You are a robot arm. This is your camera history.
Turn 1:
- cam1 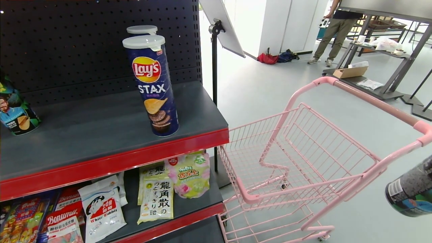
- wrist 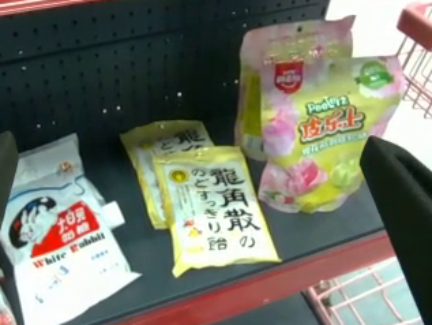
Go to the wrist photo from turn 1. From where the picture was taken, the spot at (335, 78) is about 54.1 cm away.
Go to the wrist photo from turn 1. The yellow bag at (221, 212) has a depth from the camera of 57.7 cm.
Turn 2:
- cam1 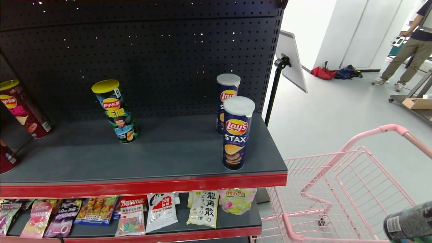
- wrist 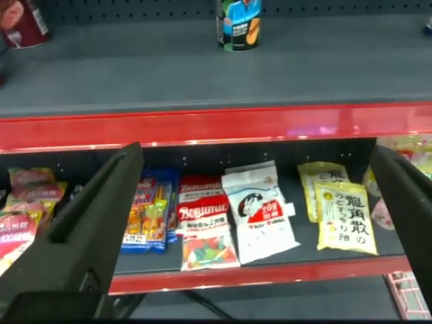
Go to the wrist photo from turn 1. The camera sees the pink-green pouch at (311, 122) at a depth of 54.9 cm.
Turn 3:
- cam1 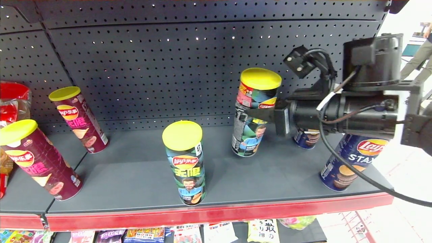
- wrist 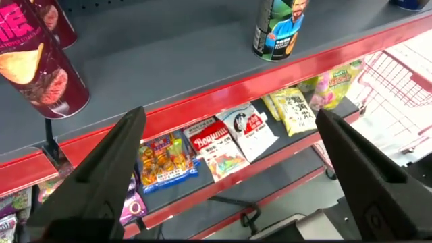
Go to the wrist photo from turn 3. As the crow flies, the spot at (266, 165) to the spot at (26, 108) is 63.4 cm.
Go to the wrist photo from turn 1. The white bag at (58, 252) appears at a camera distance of 49.7 cm.
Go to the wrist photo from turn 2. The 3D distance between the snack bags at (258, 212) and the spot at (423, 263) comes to 59.6 cm.
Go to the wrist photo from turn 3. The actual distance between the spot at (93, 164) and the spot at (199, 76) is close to 26.7 cm.
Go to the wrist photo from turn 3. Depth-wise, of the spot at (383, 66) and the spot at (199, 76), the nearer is the spot at (199, 76).
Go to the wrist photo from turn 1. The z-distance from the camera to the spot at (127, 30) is 59.9 cm.
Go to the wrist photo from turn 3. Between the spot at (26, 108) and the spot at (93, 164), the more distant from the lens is the spot at (26, 108).
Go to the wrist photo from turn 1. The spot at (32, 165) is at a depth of 55.5 cm.
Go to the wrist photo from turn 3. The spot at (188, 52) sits 37.0 cm from the camera.
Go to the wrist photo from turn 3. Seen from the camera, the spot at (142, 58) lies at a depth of 36.0 cm.
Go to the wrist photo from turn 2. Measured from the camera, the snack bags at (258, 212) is 67.5 cm away.
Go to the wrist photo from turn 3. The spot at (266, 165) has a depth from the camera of 74.3 cm.
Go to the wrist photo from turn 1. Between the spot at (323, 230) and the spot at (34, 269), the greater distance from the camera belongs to the spot at (323, 230).
